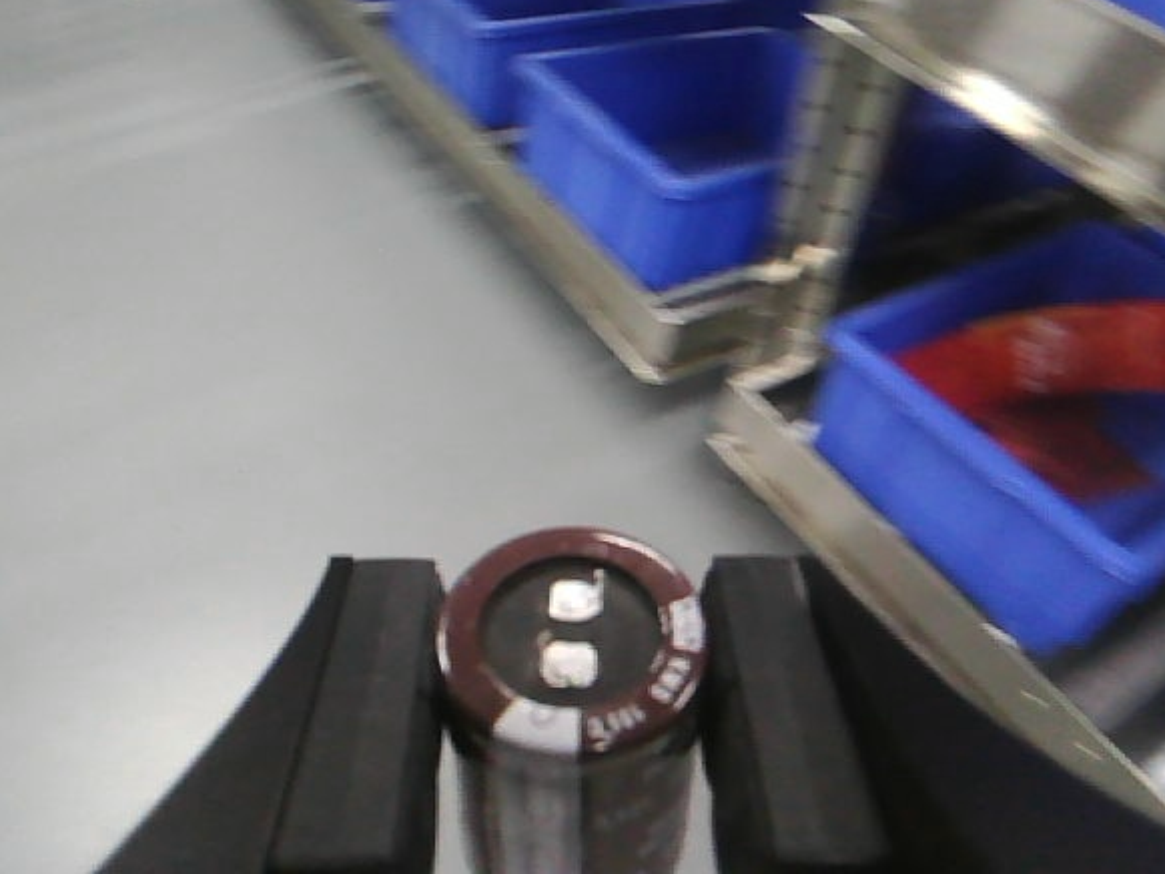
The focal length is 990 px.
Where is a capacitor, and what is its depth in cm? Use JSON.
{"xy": [572, 666], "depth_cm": 11.4}
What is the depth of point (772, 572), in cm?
12.2
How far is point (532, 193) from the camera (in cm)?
132.4
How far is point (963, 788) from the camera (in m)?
0.079
